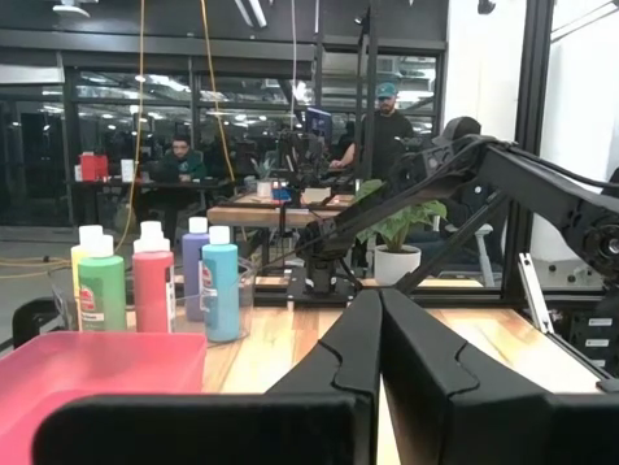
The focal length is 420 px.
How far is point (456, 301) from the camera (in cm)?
79.7
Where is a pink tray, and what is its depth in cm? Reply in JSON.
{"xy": [73, 365], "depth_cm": 49.3}
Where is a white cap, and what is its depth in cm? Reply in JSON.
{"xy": [200, 229], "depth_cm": 66.5}
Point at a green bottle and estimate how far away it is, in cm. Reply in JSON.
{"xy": [101, 265], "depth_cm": 49.9}
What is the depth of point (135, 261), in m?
0.540
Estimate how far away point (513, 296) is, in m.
0.787
